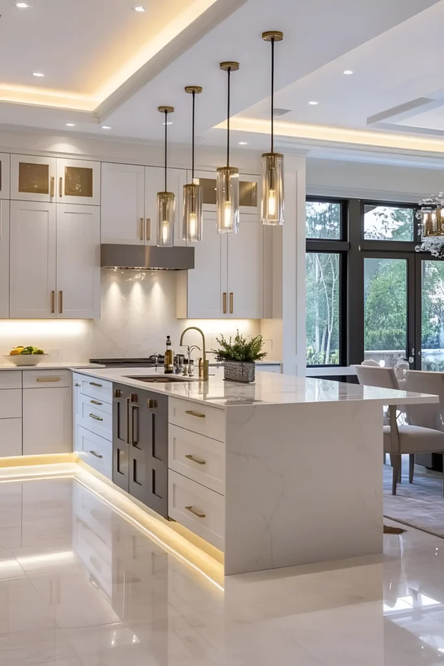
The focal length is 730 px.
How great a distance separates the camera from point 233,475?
138 inches

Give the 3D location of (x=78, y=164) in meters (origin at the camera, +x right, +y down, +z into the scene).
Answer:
(-1.31, -1.54, 6.63)

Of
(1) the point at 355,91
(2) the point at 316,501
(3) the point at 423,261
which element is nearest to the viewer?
(2) the point at 316,501

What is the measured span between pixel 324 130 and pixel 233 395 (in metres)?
4.21

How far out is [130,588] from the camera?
3.35 meters

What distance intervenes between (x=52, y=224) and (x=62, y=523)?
3.01 m

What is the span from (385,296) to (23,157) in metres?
4.33

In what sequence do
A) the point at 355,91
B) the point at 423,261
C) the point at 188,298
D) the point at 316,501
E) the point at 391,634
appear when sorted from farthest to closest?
1. the point at 423,261
2. the point at 188,298
3. the point at 355,91
4. the point at 316,501
5. the point at 391,634

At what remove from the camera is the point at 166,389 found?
4215mm

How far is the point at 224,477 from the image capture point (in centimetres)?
351

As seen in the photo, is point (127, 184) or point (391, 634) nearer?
point (391, 634)

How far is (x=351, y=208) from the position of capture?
8148mm

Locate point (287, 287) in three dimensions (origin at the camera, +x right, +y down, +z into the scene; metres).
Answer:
(0.66, -0.46, 7.29)

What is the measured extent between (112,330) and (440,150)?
400cm

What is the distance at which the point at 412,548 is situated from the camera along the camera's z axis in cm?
398

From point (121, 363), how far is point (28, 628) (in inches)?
157

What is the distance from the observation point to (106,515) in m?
4.71

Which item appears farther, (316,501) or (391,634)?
(316,501)

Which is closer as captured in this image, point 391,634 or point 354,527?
point 391,634

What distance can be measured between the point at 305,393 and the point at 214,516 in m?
0.87

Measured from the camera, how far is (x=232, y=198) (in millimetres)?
4086

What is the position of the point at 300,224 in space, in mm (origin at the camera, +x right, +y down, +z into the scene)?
(796, -1095, 7344)

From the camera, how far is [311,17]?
12.7 ft
